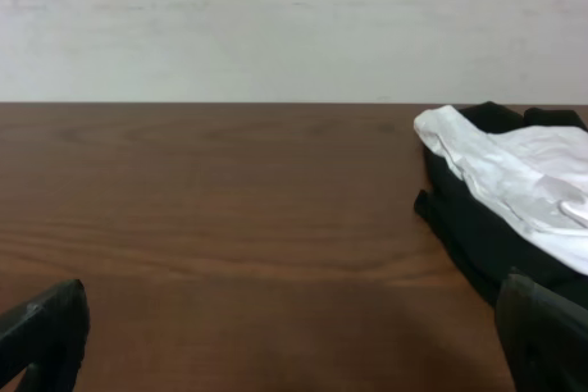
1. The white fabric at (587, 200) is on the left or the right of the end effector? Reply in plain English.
Right, I think.
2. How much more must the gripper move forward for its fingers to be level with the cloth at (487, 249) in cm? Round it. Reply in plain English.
Approximately 19 centimeters.
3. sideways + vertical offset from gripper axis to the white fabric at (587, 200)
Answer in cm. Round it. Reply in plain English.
To center the white fabric at (587, 200) on the tool axis, the gripper moves 26 centimeters to the right and 11 centimeters down.
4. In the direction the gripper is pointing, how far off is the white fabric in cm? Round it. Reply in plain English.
About 24 centimeters, forward only.
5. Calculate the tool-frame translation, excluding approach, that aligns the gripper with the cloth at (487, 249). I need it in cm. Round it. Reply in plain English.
The alignment correction needed for the cloth at (487, 249) in the gripper's own frame is 15 centimeters to the right and 13 centimeters down.
